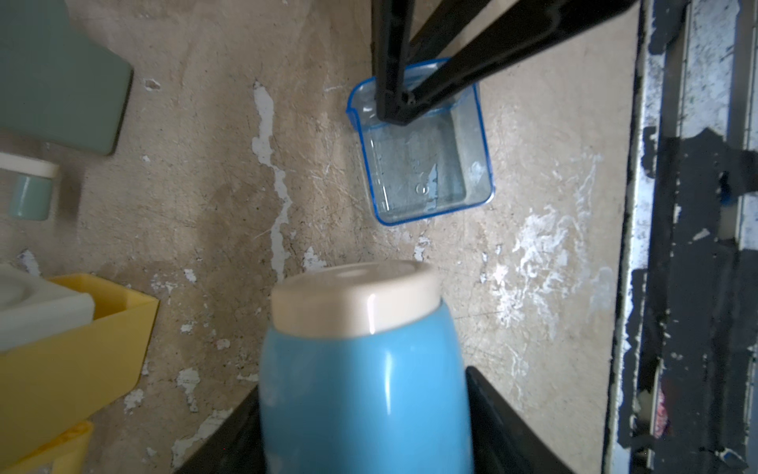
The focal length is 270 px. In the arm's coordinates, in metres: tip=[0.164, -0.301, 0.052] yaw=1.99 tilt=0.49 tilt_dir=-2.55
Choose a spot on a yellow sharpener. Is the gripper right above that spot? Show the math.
Yellow sharpener: at (74, 328)
Going straight down, the gripper lands at: (384, 336)
Error right in the image ≈ -0.121 m
Error up in the image ≈ 0.016 m
Image right, in the arm's axes = (cos(yaw), sin(yaw)) = (cos(1.99), sin(1.99)) = (-0.407, 0.913)
Image up, in the arm's axes = (-sin(yaw), cos(yaw)) = (-0.913, -0.407)
Move = error right * image right + error up * image up = -0.121 * (-0.407, 0.913) + 0.016 * (-0.913, -0.407) = (0.035, -0.117) m
Goal = tip + move = (0.164, -0.301) + (0.035, -0.117) = (0.199, -0.418) m
Distance to move = sqrt(0.035^2 + (-0.117)^2) = 0.122 m
Lined up (within 0.02 m)? 0.122 >= 0.02, so no
